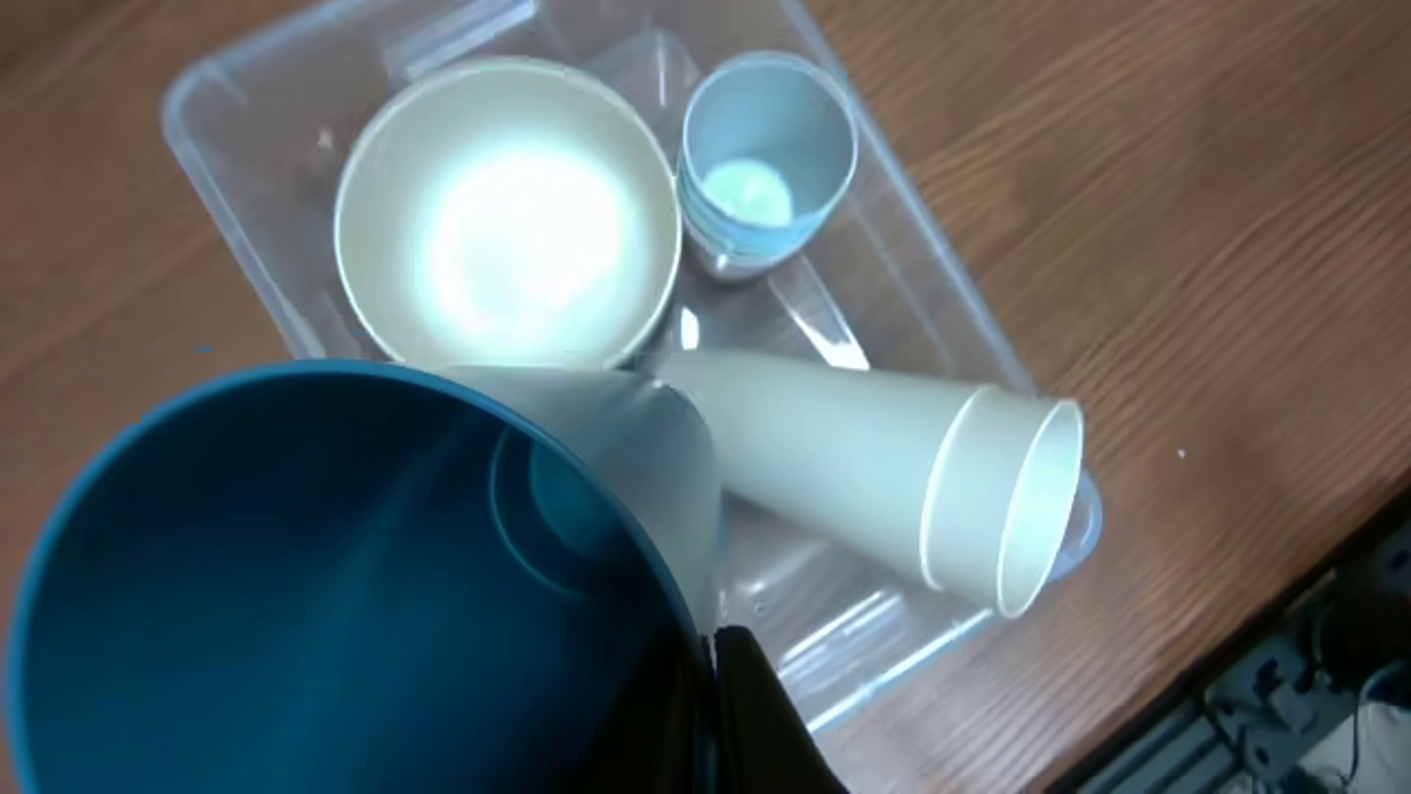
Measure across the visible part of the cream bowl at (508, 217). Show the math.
Real size ≈ 16.6 cm
Edges: (335, 215), (677, 211)
Apparent size = √((677 - 335)² + (215 - 211)²) = 342 px
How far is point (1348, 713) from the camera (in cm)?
42.4
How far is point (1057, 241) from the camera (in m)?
0.47
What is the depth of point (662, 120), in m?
0.45
